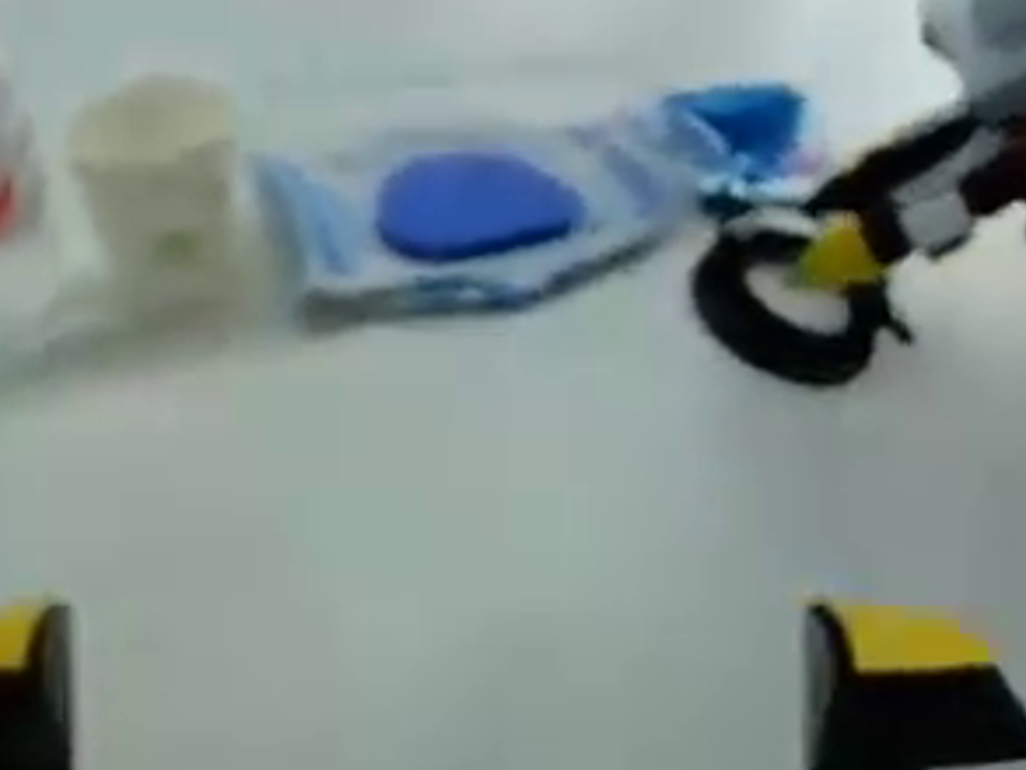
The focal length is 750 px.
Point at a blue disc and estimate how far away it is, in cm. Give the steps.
Position in the image: (456, 204)
Endpoints: (379, 206), (583, 206)
Apparent span = 583 - 379 = 204 px
Physical span ~ 10.4 cm
Depth = focal length * physical span / apparent span = 750 * 10.4 / 204 = 38.2 cm
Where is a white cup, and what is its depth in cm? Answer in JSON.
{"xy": [155, 148], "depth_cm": 26.1}
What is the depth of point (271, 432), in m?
0.270
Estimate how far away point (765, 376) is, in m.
0.317
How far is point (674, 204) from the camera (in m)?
0.384
